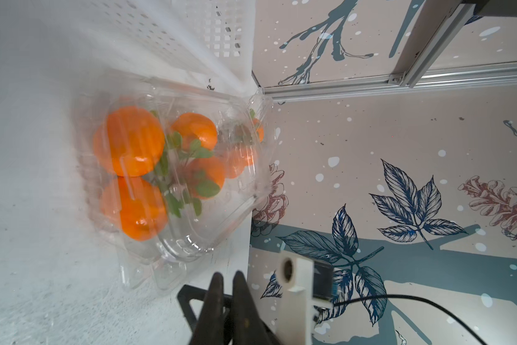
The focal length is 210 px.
Horizontally speaking, is the larger orange located at [132, 132] right of the tool tip?

No

Can you tell how far the larger orange located at [132, 132] is from the camera?

Approximately 17.7 cm

